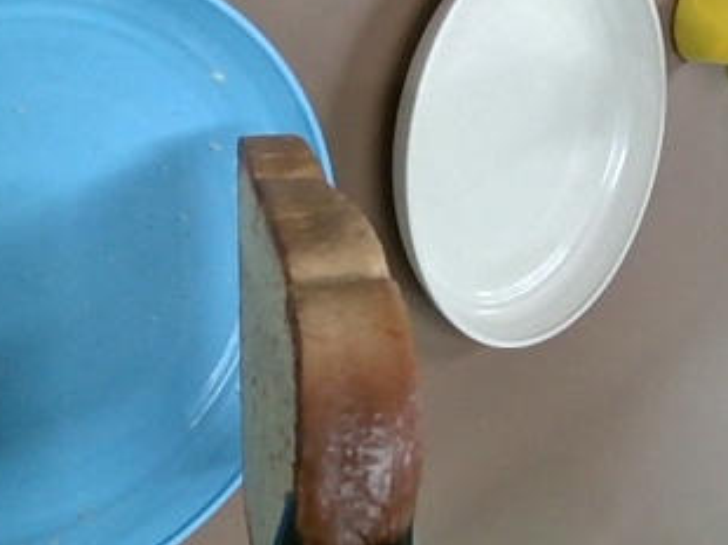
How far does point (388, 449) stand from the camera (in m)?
0.13

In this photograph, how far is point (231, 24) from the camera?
28.8cm

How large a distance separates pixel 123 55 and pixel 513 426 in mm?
311

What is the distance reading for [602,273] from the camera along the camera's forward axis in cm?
48.5

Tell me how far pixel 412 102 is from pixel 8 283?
0.543 ft

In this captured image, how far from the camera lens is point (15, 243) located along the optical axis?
0.27m

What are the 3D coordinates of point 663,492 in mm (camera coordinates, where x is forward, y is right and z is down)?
(669, 219, 160)

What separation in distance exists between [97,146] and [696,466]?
0.57 meters

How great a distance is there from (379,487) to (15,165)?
0.18 metres

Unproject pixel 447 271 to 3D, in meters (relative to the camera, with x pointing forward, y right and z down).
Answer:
(0.415, 0.038, -0.001)

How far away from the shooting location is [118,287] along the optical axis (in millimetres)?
301

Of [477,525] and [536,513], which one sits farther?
[536,513]

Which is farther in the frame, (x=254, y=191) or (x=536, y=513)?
(x=536, y=513)

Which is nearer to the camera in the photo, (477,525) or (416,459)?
(416,459)

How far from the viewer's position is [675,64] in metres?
0.54

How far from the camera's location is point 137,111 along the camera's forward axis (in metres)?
0.29

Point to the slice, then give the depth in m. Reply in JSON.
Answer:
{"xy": [325, 379], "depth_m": 0.132}

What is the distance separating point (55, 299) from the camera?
0.939 ft
